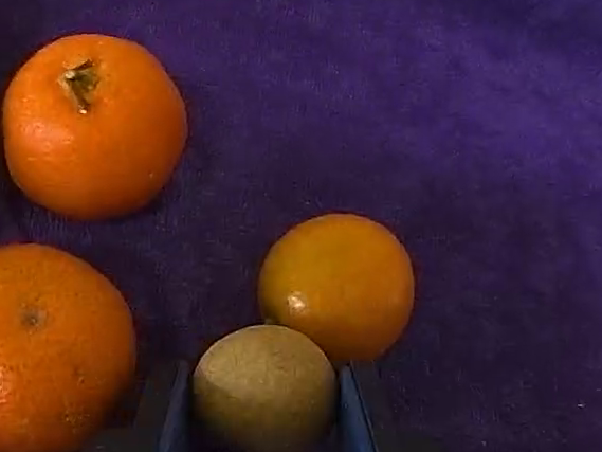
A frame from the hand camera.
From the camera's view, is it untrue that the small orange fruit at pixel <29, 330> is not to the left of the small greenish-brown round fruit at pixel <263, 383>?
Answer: yes
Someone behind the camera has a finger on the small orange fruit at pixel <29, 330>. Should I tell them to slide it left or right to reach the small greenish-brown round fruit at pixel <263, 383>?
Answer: right
